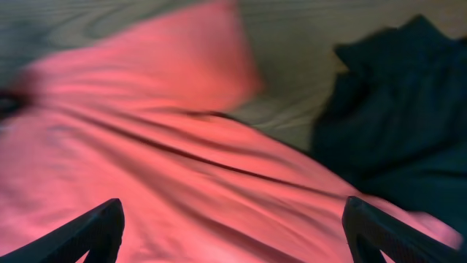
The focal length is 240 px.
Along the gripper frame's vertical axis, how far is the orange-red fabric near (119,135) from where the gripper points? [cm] 9.8 cm down.
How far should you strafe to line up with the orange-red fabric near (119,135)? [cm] 18.7 cm left.
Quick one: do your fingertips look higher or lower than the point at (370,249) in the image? Higher.
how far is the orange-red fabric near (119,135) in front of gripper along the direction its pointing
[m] 0.277 m.
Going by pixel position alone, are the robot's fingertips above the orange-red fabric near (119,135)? No.
